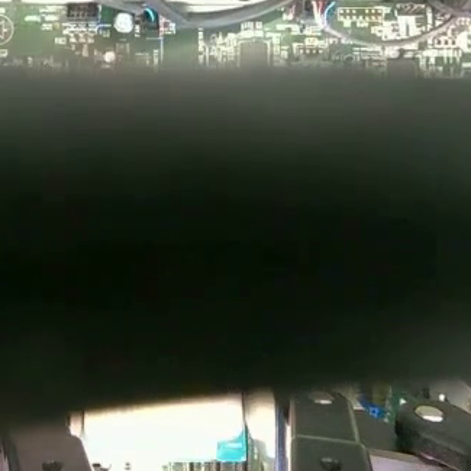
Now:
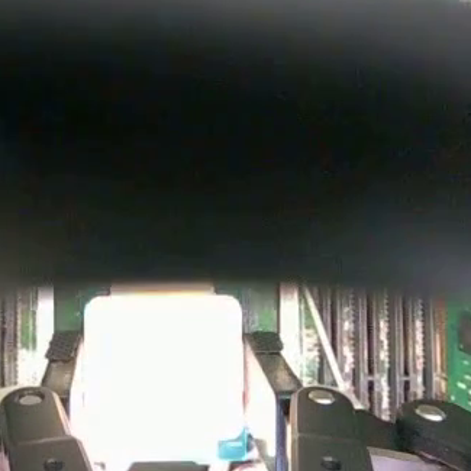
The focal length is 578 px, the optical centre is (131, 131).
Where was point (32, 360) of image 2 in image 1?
out of view
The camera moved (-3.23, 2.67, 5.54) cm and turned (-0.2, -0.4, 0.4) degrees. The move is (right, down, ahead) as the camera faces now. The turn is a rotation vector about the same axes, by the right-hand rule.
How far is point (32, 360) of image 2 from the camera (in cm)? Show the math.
Same point in image 1: out of view, so can't triangulate
Estimated depth ~ 16.7 cm
